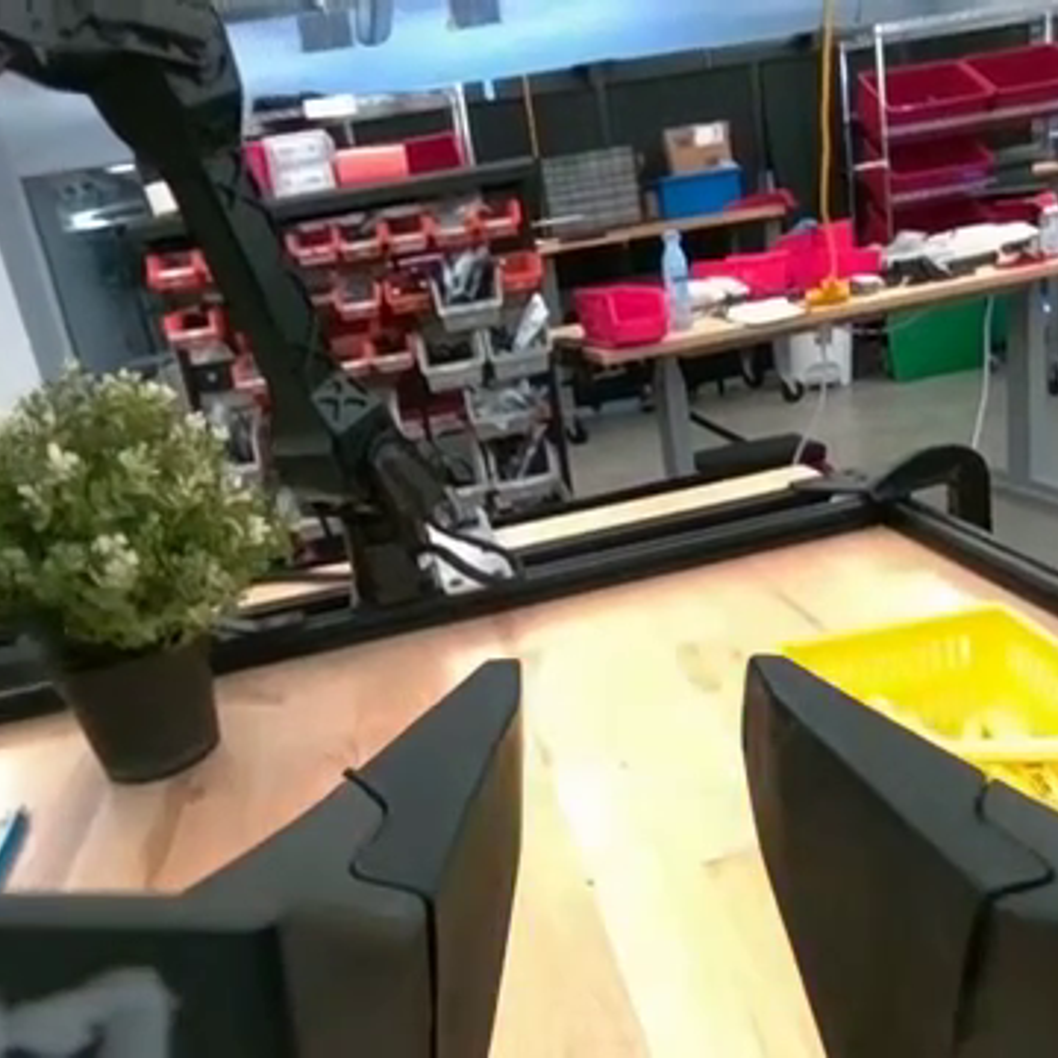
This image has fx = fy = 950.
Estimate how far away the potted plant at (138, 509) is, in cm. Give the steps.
True size ~ 13.9 cm
Endpoints: (32, 637), (209, 424)
Size in pixels = sqrt((209 - 32)**2 + (637 - 424)**2) = 277 px
Depth = focal length * true size / size in pixels = 950 * 13.9 / 277 = 47.7 cm
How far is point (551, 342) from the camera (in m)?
2.32
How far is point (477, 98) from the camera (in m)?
4.41
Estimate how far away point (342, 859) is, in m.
0.06
